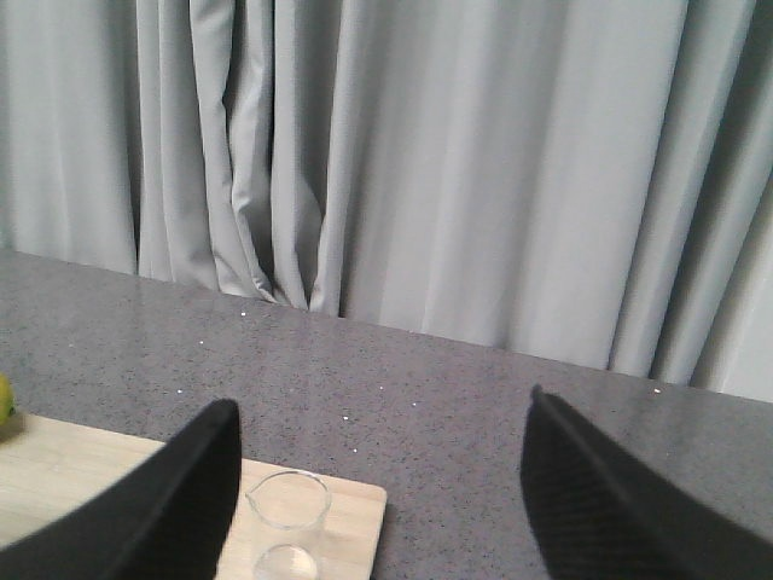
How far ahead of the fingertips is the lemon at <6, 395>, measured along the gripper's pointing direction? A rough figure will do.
12 inches

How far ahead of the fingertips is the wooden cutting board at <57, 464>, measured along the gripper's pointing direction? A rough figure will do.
11 inches

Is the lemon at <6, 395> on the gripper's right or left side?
Left

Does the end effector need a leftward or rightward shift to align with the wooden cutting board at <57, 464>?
Left

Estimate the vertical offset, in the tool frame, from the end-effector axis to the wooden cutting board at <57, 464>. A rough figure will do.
Down: 8 inches

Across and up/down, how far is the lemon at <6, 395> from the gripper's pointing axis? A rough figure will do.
Left: 11 inches, then down: 7 inches

